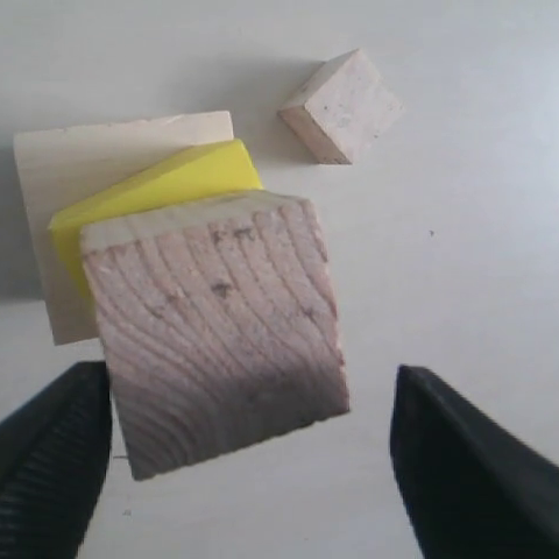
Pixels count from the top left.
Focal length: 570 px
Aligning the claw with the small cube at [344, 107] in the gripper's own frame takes 1.6 in right and 1.6 in up.
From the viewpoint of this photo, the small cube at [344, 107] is 10.8 in away.
